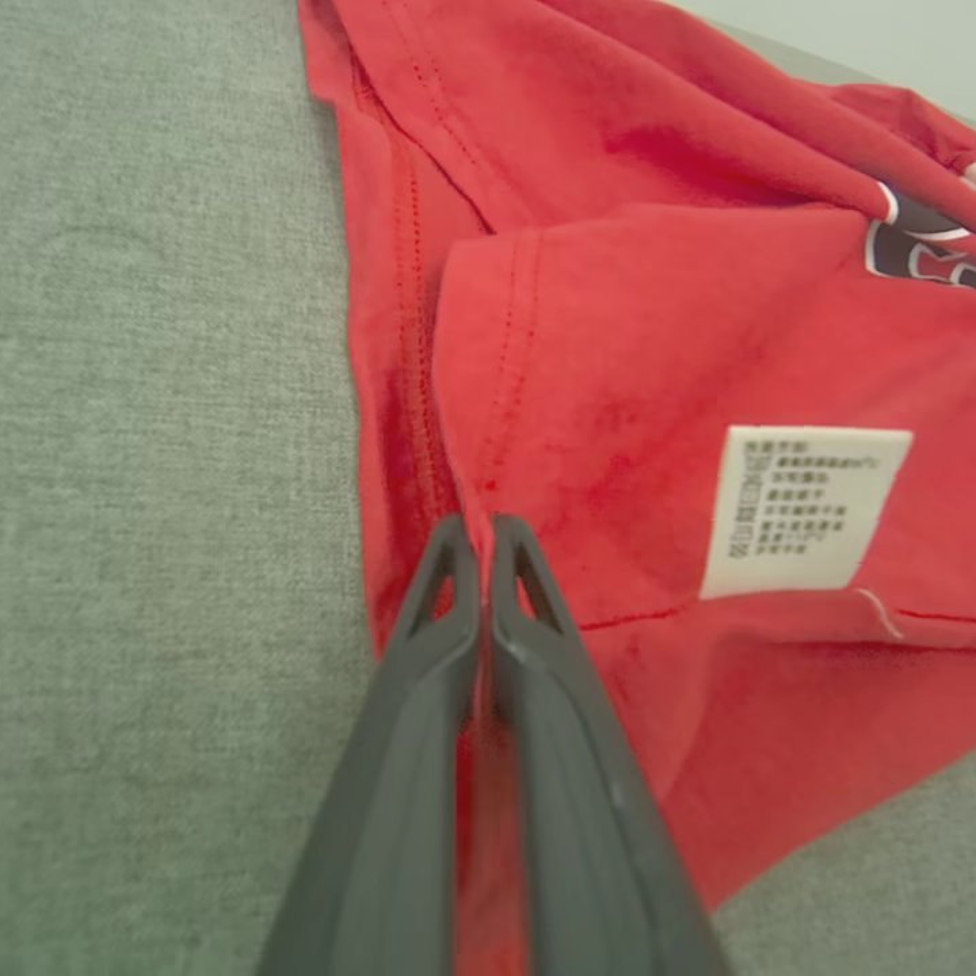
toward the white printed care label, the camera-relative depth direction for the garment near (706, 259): closer
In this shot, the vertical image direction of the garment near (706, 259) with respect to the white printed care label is up.
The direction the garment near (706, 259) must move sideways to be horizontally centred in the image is left.
